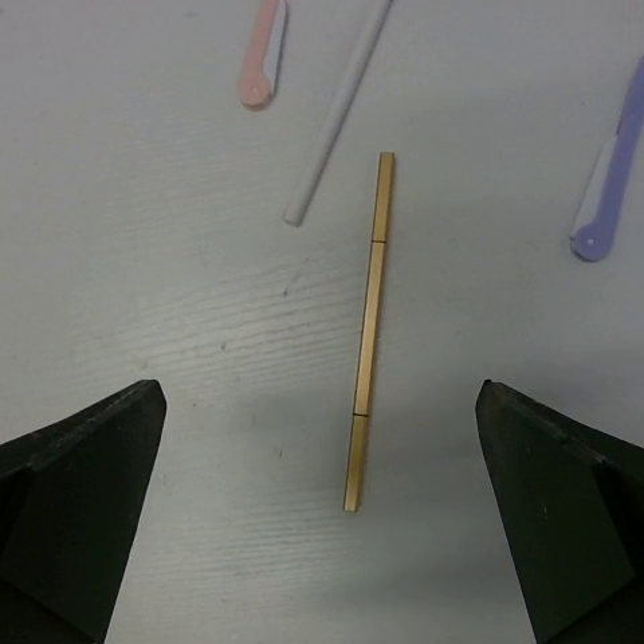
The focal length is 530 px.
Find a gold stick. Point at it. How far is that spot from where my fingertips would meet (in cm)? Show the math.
Where the fingertips would meet: pixel (317, 394), depth ≈ 14.9 cm
Gold stick: pixel (385, 160), depth ≈ 22.9 cm
Ahead = object depth - fingertip depth = 22.9 - 14.9 = 8.0 cm
Right of the fingertips ≈ 3.0 cm
Down from the fingertips ≈ -9.0 cm
Straight-line distance = √(ahead² + right² + down²) = √(8.0² + 3.0² + (-9.0)²) = 12.4 cm
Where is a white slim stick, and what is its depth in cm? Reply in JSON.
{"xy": [346, 90], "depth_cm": 23.5}
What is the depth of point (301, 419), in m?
0.225
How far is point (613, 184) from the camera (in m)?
0.219
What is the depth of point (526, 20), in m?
0.230
